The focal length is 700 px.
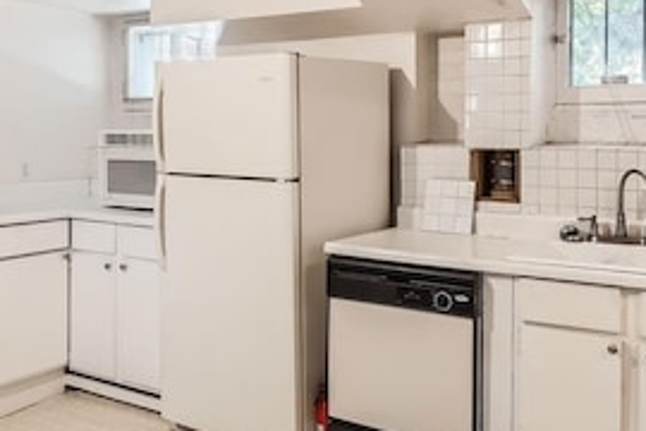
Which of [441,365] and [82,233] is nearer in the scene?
[441,365]

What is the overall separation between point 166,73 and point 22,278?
134cm

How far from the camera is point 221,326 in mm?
3062

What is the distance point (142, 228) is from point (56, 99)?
1.45 m

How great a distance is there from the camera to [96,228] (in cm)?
374

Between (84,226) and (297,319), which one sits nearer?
(297,319)

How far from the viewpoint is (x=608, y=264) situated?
2.58m

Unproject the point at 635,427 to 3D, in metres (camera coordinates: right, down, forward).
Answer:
(1.00, 0.67, 2.26)

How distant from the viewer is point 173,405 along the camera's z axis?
3.27 m

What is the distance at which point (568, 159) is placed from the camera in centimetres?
292

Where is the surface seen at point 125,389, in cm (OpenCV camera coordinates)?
(-98, 86, 372)

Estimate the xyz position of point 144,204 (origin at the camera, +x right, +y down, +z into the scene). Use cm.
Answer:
(-94, -7, 383)

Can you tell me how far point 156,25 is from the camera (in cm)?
367

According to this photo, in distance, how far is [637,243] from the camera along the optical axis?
2695 millimetres

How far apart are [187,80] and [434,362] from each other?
61.2 inches

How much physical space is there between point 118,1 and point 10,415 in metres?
2.33

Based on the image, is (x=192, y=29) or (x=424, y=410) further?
(x=192, y=29)

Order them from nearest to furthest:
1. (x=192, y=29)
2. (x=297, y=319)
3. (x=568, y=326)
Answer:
(x=568, y=326)
(x=297, y=319)
(x=192, y=29)

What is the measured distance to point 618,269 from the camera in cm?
228

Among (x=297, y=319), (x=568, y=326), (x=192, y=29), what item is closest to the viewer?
(x=568, y=326)

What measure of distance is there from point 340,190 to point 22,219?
5.46 ft

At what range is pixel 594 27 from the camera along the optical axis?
307 cm

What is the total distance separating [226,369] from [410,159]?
4.09 ft
